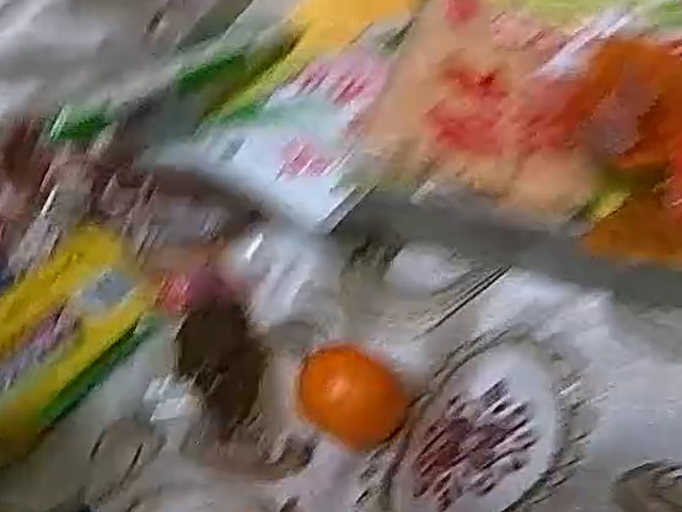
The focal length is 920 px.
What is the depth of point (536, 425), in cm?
26.4
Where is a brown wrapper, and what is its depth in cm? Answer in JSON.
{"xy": [219, 361], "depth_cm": 30.4}
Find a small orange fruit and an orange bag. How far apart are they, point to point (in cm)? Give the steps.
Small orange fruit: at (352, 394), depth ≈ 26.9 cm
Orange bag: at (651, 121), depth ≈ 24.9 cm
Offset across the image ≈ 11.5 cm
Depth offset = 26.9 − 24.9 = 2.0 cm
Total distance = √(offset across the image² + depth offset²) = √(11.5² + 2.0²) = 11.7 cm
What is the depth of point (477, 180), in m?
0.290
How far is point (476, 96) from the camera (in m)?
0.307
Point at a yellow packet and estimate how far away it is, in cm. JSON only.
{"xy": [36, 361], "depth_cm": 30.1}
